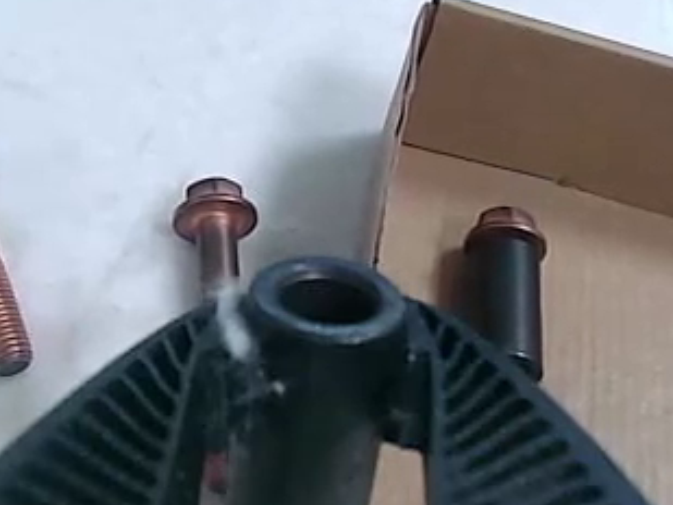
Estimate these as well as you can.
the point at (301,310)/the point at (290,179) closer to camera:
point at (301,310)
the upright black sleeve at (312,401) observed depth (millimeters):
121
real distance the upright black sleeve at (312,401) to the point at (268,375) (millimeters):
6
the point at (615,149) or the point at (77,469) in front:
point at (77,469)
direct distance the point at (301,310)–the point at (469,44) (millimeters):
192
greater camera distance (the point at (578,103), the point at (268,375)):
point at (578,103)
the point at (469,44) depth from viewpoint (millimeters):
303
